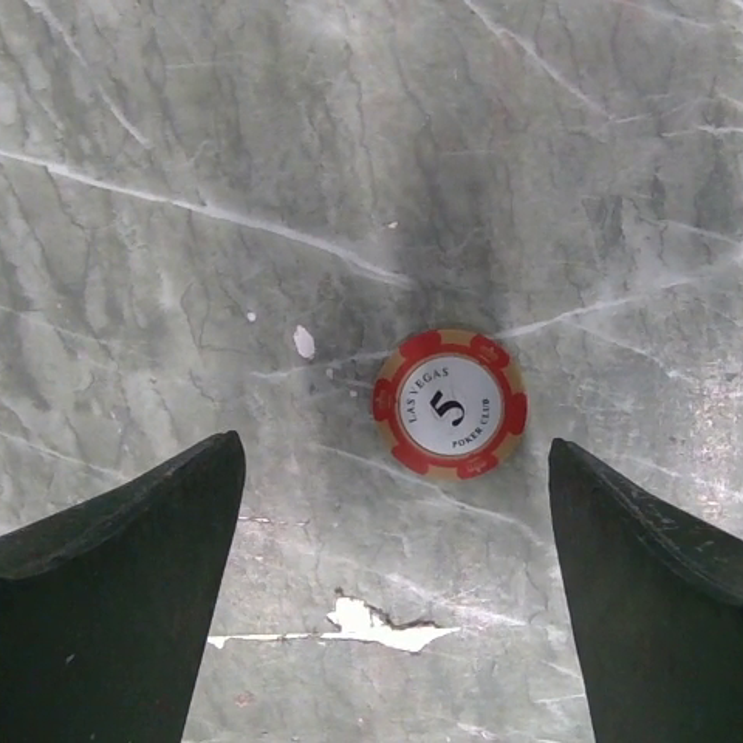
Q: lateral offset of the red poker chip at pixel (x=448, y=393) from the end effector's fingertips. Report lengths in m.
That's 0.013 metres right.
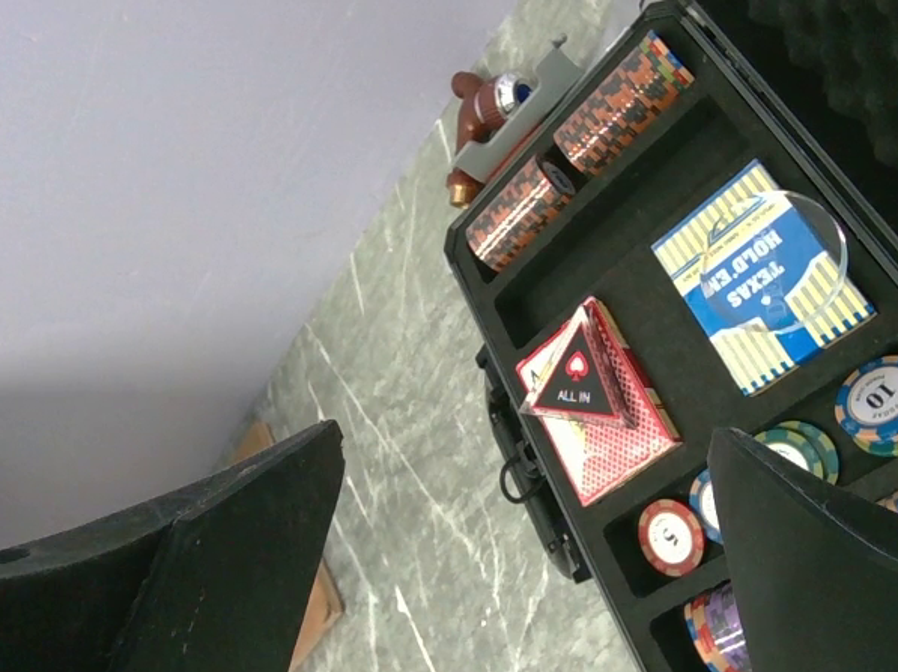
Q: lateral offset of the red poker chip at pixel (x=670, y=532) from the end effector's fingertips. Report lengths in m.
That's 0.069 metres right.
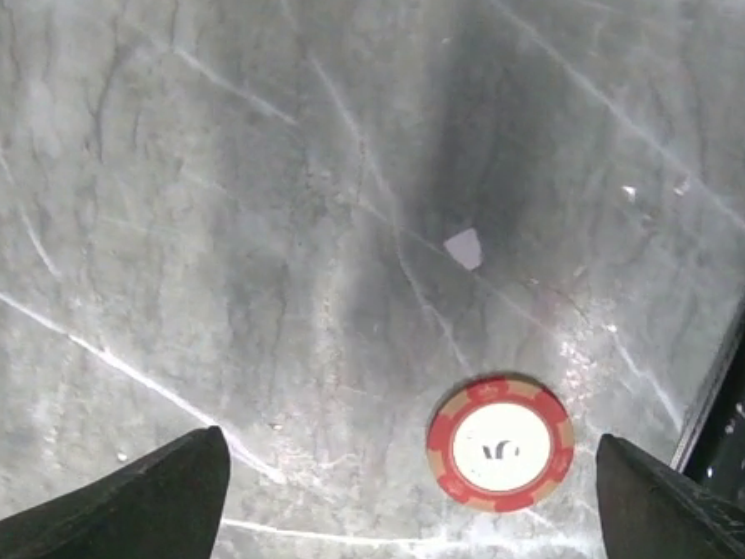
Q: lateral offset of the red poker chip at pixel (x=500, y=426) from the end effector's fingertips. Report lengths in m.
That's 0.023 metres right.
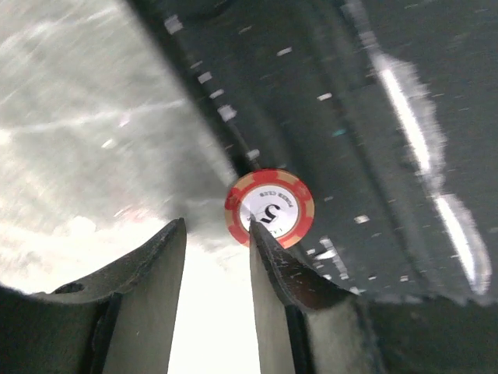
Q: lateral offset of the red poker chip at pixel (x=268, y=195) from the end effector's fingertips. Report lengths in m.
That's 0.023 metres right.
